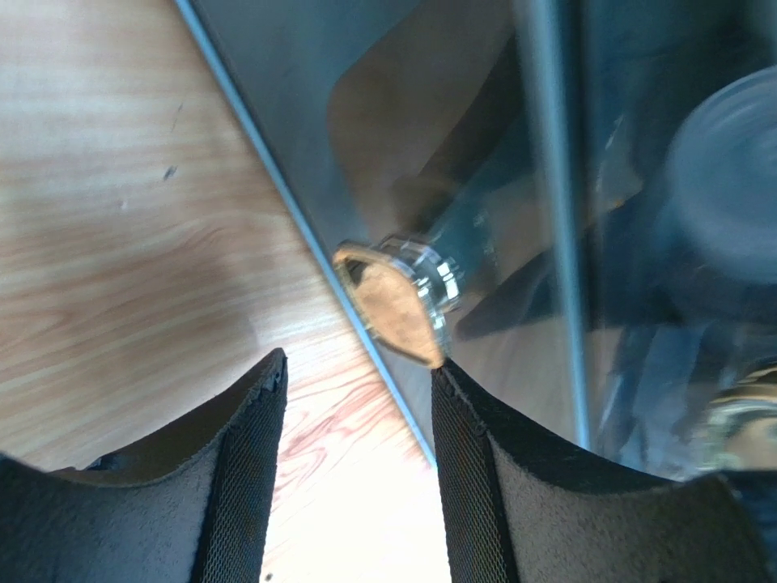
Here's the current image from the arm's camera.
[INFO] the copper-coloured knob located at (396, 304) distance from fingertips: 38mm.
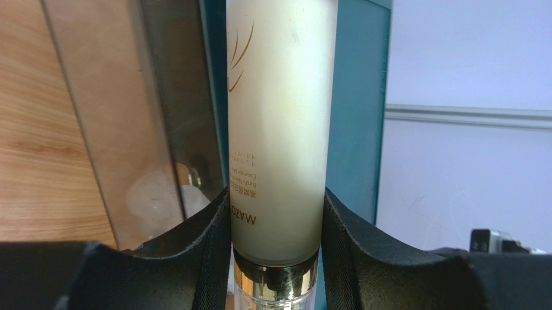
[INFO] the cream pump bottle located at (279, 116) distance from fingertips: 60mm.
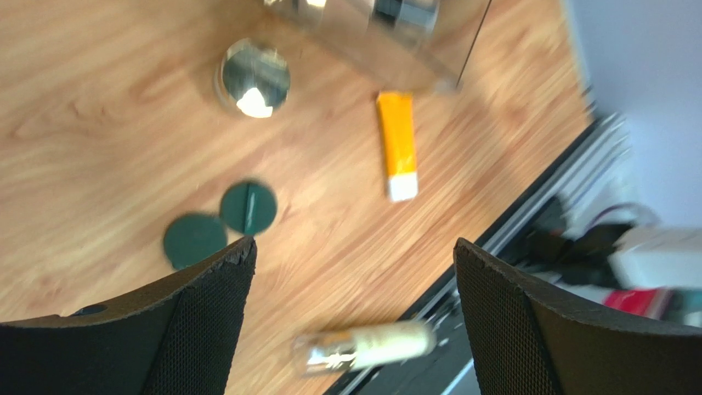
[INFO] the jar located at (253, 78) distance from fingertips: 191mm.
